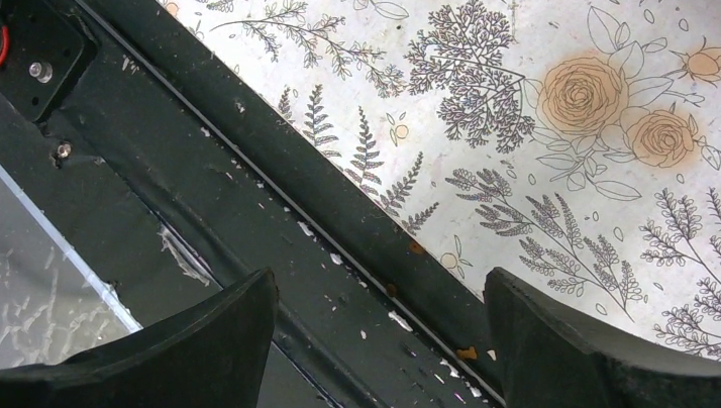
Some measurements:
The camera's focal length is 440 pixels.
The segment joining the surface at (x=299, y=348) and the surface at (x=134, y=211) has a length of 14 cm.
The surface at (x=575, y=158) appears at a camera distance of 21 cm.
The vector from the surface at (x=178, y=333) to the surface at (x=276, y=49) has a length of 21 cm.
